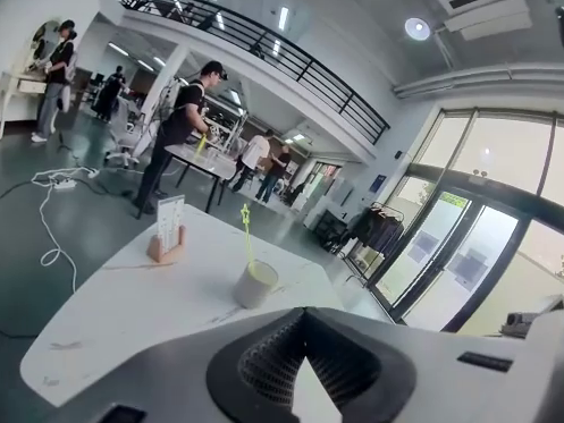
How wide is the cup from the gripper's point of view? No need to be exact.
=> About 3 in.
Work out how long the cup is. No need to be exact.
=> About 5 in.
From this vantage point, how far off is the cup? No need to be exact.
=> About 14 in.
